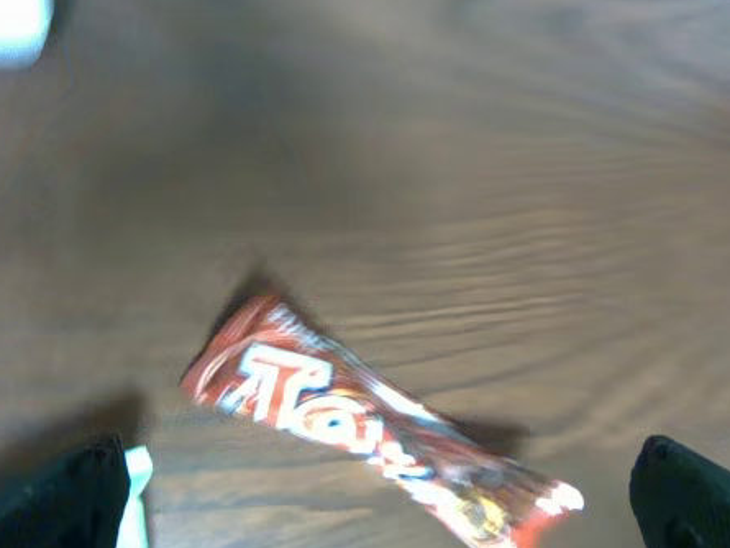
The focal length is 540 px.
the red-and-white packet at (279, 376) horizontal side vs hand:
left
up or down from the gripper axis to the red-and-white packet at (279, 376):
down
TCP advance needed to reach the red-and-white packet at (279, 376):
9.8 cm
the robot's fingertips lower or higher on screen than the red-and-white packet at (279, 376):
lower
